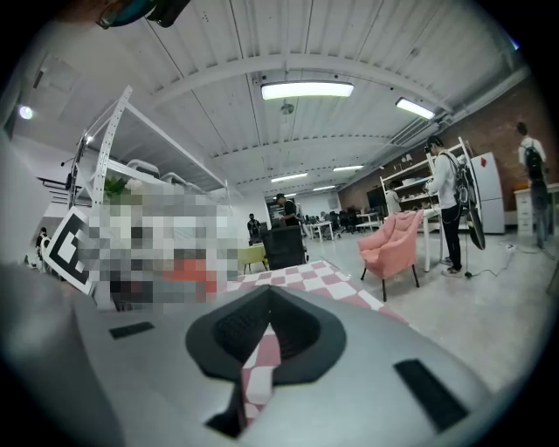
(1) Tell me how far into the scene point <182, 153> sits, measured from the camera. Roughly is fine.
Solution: Around 108 cm.
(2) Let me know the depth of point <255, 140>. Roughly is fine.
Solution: Around 264 cm.
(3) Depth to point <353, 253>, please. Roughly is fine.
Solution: It's about 284 cm away.
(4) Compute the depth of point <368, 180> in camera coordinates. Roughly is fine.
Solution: About 464 cm.
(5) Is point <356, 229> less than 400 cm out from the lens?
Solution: no
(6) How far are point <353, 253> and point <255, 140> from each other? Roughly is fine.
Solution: It's about 346 cm.
